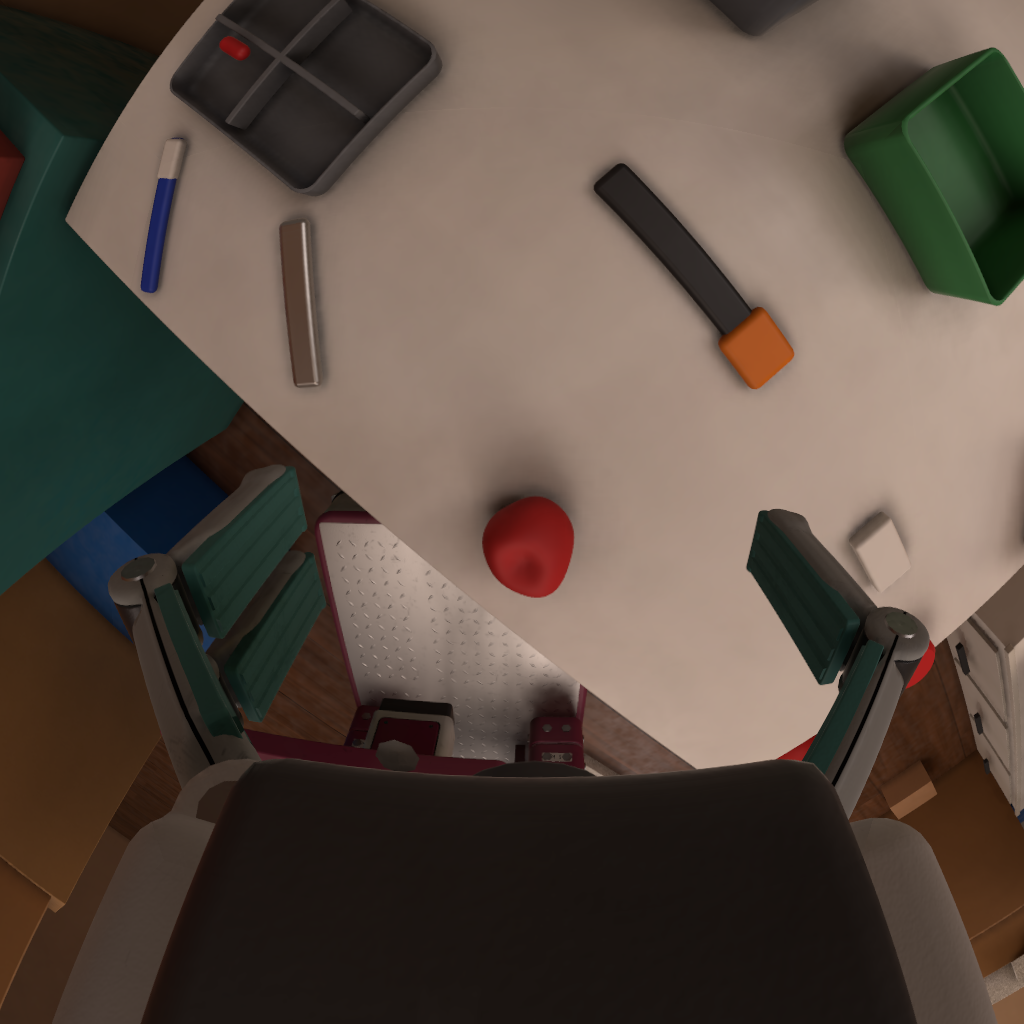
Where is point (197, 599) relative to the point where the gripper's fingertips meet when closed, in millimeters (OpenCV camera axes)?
(-66, 10, -47)

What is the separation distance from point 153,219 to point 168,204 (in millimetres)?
13

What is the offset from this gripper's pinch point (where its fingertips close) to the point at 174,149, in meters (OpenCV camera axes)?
(-0.198, -0.215, 0.065)

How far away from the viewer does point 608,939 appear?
0.014 m

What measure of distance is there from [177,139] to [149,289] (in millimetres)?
93

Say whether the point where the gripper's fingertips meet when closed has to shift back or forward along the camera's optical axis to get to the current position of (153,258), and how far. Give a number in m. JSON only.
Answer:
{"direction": "forward", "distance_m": 0.096}

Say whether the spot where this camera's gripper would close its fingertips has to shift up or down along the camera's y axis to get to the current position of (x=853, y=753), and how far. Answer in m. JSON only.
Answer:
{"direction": "down", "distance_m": 0.028}

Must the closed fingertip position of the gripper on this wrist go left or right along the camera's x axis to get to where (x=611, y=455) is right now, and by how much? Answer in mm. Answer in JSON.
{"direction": "right", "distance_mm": 50}

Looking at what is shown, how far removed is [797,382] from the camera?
25.5cm

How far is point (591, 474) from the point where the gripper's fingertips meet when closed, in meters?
0.163

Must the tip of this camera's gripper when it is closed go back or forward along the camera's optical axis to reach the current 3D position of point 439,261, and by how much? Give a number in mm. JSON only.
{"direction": "forward", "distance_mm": 107}

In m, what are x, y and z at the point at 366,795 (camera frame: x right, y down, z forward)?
(-0.007, 0.013, 0.020)

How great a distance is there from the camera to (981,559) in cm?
29.9

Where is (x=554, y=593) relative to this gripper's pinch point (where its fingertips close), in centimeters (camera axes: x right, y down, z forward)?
(2.2, 4.5, 19.3)

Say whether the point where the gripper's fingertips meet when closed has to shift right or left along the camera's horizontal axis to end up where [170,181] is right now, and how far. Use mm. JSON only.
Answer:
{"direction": "left", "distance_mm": 203}

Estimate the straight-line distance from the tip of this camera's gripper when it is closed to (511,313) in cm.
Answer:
16.0

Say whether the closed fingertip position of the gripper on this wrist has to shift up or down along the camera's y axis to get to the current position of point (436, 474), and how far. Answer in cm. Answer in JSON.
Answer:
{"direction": "up", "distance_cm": 2.9}

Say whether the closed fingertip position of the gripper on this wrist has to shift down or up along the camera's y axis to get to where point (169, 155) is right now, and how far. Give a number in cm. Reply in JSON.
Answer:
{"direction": "up", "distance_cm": 21.2}

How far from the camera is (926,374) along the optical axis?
0.243 metres
